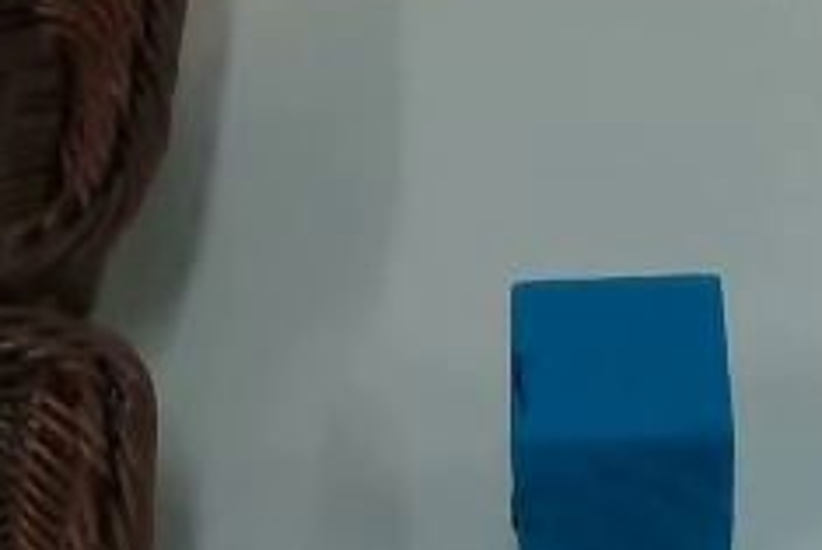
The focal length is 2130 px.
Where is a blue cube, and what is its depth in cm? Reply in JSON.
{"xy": [620, 390], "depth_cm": 45.9}
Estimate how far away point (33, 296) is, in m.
0.482
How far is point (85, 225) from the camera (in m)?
0.479
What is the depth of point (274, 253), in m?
0.566
